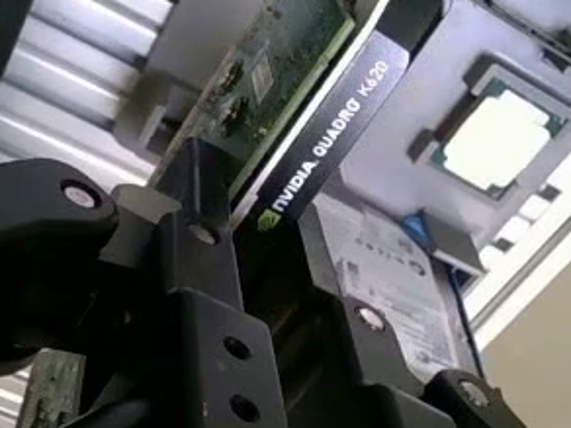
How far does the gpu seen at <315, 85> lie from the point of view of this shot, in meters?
0.127 meters

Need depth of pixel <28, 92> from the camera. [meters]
0.392 meters

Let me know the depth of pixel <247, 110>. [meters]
0.144 meters

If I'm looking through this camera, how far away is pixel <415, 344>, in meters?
0.346 meters

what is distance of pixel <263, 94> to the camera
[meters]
0.141 meters

